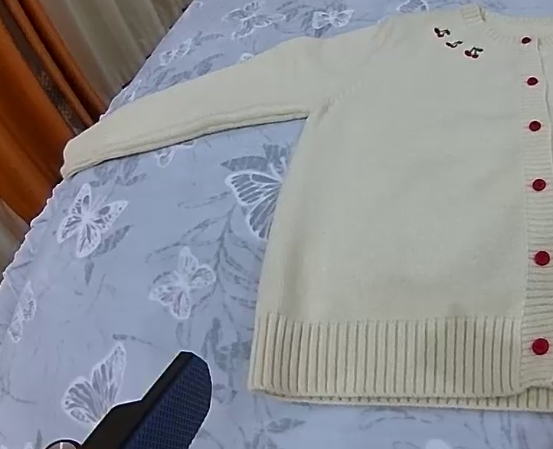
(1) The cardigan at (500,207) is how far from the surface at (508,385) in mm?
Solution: Around 163 mm
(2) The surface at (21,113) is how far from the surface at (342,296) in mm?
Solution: Around 1200 mm
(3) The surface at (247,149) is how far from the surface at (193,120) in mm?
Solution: Around 99 mm
